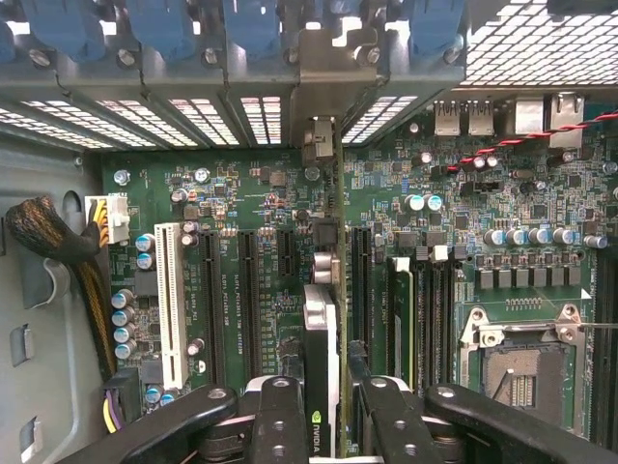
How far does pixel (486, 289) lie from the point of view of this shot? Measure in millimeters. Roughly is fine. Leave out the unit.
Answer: 216
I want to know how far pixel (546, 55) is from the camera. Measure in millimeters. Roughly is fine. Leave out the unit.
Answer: 138
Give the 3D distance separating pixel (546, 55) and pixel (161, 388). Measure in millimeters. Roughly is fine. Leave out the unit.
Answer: 234
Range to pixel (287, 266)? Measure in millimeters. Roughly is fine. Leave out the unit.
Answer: 206
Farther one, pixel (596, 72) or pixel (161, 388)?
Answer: pixel (161, 388)
